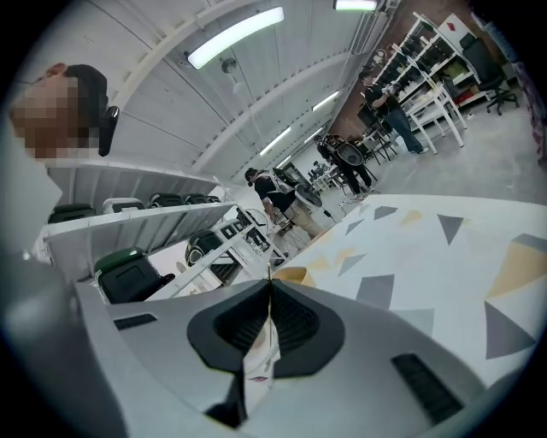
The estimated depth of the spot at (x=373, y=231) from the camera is 273mm.
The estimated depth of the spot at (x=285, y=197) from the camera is 1694mm.
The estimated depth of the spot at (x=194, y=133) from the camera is 1833mm.
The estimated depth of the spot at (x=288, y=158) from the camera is 4707mm.
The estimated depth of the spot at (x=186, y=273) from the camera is 548mm.
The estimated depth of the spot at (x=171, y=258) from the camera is 2999mm.
